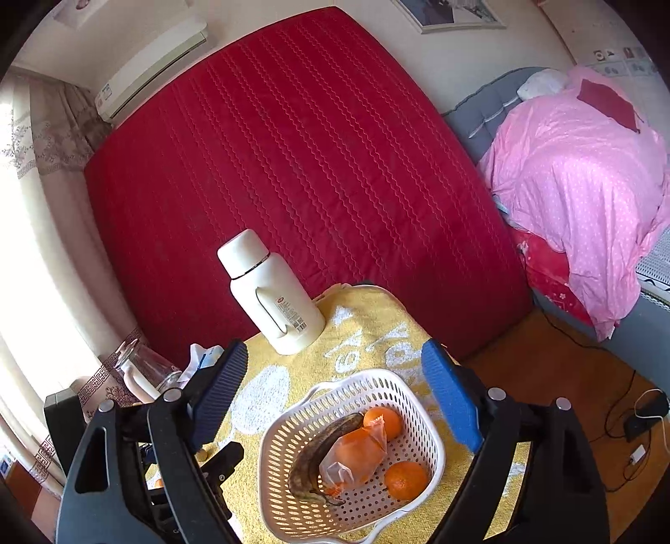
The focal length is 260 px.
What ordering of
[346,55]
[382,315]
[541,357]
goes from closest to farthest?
1. [382,315]
2. [541,357]
3. [346,55]

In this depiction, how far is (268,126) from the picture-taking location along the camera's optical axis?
0.93 meters

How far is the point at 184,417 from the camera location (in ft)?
0.23

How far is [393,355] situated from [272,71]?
4.026 ft

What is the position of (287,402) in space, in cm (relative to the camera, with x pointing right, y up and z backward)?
(-7.1, -20.2, -36.5)

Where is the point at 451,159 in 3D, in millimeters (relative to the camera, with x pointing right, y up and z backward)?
(503, 485, -928)

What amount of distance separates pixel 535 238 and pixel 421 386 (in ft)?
3.27

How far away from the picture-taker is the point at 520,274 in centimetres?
96.0

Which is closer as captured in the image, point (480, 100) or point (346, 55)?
point (346, 55)

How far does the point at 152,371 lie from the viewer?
0.48 meters

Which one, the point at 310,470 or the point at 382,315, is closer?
the point at 310,470

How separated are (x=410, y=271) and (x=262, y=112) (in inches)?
36.05

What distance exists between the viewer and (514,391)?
73.6 centimetres

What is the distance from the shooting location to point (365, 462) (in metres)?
0.17

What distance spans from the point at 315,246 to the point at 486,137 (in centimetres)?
111.3

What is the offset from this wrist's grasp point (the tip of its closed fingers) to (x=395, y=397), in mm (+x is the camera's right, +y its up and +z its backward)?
(64, -91, -108)

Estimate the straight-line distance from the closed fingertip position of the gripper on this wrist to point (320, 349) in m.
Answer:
0.33

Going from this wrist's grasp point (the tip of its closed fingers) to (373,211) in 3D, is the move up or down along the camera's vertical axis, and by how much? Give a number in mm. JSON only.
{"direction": "up", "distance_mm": 280}

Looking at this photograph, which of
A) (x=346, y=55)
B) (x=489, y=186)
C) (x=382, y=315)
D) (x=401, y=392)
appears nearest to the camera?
(x=401, y=392)

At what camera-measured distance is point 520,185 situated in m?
0.83

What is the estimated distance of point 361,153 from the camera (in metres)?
0.94

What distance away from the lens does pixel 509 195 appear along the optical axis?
0.93 m

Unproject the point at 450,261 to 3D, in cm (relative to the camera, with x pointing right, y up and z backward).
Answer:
(48.2, 5.1, -96.7)

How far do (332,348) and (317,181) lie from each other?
71.9 centimetres

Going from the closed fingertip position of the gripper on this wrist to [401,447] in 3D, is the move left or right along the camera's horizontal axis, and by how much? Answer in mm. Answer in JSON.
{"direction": "right", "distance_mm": 70}

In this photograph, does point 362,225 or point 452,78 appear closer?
point 362,225

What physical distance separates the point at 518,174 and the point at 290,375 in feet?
3.87
